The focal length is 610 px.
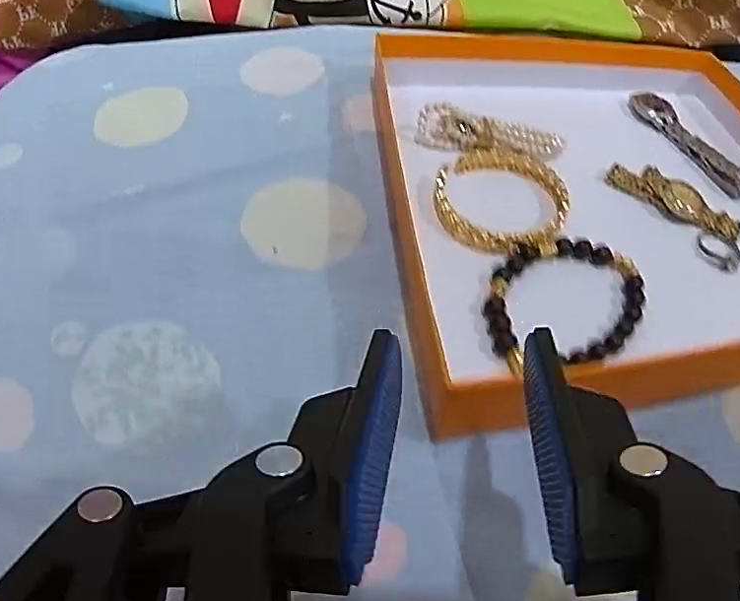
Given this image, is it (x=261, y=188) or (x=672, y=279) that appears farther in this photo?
(x=261, y=188)

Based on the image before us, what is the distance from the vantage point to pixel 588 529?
0.071m

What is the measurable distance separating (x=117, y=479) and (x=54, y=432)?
0.028 m

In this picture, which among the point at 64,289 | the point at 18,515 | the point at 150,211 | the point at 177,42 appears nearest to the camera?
the point at 18,515

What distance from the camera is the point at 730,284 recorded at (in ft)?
0.724

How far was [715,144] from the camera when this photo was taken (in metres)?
0.289

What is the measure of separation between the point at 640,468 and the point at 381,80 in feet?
0.744

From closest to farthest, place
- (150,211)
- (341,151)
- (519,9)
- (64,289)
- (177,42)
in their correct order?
(64,289) < (150,211) < (341,151) < (177,42) < (519,9)

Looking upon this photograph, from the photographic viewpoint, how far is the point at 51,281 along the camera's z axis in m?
0.215

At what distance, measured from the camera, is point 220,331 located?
20.5 cm

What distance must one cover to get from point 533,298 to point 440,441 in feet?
0.225

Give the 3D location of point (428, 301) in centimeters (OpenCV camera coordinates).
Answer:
(1.7, 0.0, 17.5)

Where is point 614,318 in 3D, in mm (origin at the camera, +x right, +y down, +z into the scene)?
(89, 9, 211)

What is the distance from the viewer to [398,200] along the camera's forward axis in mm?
226

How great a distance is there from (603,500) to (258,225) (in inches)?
7.44

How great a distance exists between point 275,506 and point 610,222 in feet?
0.694

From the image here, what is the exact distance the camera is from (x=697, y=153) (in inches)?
10.78

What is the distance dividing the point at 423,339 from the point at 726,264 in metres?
0.142

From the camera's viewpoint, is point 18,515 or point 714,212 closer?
point 18,515

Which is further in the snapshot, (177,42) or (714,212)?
(177,42)

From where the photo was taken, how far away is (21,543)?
0.496ft

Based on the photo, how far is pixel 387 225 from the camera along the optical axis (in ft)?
0.786

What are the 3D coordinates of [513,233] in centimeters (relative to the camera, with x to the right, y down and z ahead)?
(5.8, -2.7, 23.7)
